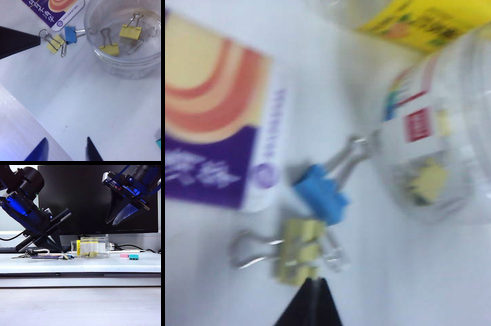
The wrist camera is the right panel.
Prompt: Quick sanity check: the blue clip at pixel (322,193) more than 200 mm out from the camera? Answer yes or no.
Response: No

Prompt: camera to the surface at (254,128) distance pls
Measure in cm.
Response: 13.1

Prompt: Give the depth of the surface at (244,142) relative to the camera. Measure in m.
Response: 0.127

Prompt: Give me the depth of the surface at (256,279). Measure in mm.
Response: 124

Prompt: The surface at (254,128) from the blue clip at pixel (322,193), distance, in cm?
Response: 4.0

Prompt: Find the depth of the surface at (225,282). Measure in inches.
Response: 4.6

